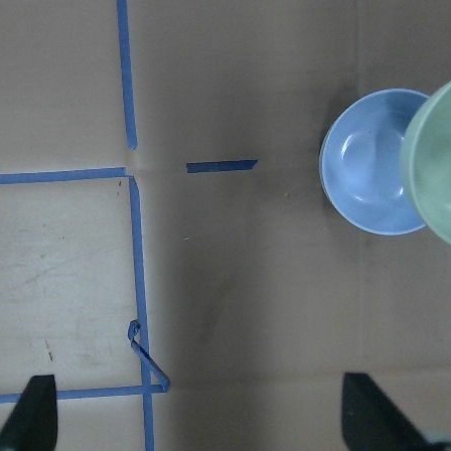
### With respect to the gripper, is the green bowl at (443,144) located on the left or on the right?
right

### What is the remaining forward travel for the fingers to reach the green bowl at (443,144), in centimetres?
24.7 cm

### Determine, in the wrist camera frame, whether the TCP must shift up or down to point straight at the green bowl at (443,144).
up

